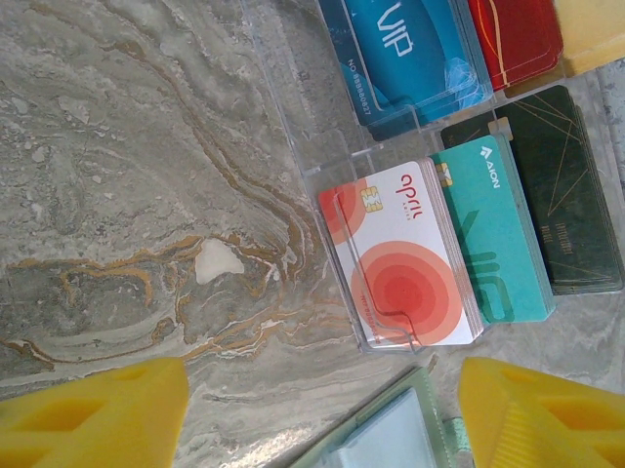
Q: Suppose a fan blew on the teal card near 479,175 from the side that faces the centre of the picture. Which way would it get pushed, left or right?
A: right
Q: Placing a thin print of this photo face up on a lightbox and looking down, which side would the teal card near 479,175 appear on: left or right?
A: right
Q: With y measured downward from the top of the image, whose center has the higher y number, the red card near 520,36 or the teal card near 479,175?
A: the teal card
